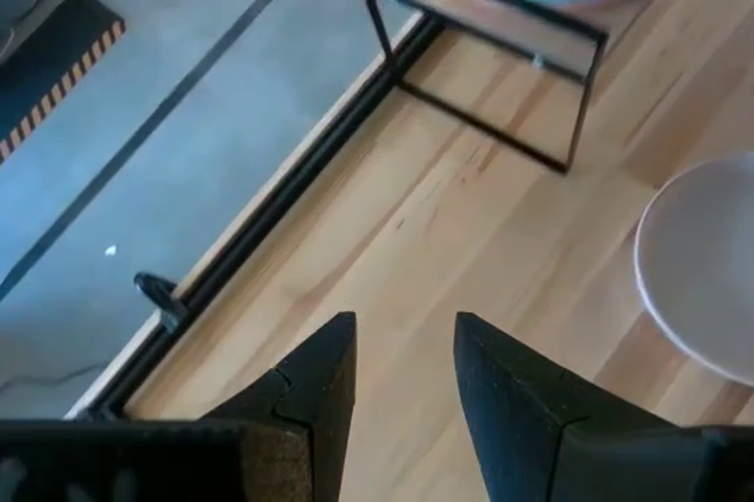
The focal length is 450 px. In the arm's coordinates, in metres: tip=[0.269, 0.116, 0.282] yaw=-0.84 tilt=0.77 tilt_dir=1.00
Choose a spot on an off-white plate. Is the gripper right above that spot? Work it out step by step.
Off-white plate: at (725, 232)
Spot straight below the gripper: (475, 408)
Offset right in the image ≈ 0.212 m
Offset up in the image ≈ 0.130 m
Image right, in the arm's axes = (cos(yaw), sin(yaw)) = (cos(-0.84), sin(-0.84)) = (0.667, -0.745)
Image up, in the arm's axes = (-sin(yaw), cos(yaw)) = (0.745, 0.667)
Move = offset right × image right + offset up × image up = 0.212 × (0.667, -0.745) + 0.130 × (0.745, 0.667) = (0.238, -0.071) m
New position = tip + move = (0.269, 0.116) + (0.238, -0.071) = (0.507, 0.045) m
Distance to move = √(0.238² + (-0.071)²) = 0.248 m
Lined up (within 0.02 m)? 0.248 ≥ 0.02, so no
